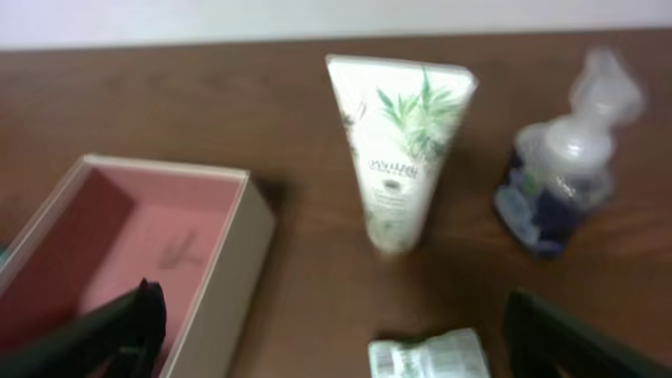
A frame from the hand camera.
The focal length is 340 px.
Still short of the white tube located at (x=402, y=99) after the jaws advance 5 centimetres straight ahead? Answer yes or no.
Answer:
yes
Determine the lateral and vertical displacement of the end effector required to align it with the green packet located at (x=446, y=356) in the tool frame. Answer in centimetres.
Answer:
right: 8.5; down: 14.9
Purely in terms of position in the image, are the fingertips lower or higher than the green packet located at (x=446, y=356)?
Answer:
higher
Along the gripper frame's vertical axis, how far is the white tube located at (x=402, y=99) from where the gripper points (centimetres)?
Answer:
up: 3.8
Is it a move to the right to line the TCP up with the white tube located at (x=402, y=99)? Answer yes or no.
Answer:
yes
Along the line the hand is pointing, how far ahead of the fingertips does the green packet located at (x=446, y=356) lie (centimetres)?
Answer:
10.7
